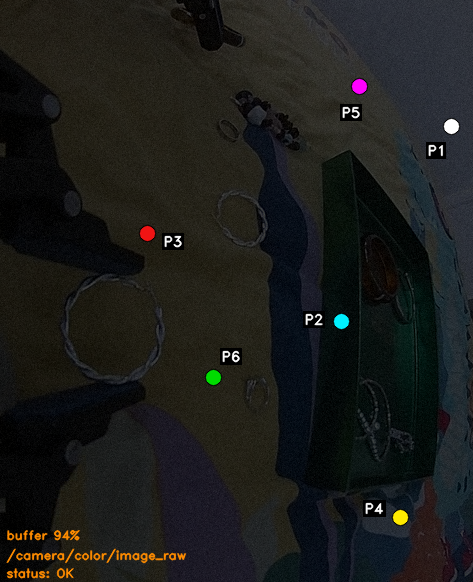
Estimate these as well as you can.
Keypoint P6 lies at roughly 169 millimetres from the camera.
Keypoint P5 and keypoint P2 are 647 millimetres apart.
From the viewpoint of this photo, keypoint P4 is 239 millimetres away.
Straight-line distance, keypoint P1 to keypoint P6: 2420 millimetres.
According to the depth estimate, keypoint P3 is 165 millimetres from the camera.
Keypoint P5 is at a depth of 612 millimetres.
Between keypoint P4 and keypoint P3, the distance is 327 millimetres.
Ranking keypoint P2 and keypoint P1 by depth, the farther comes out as keypoint P1.
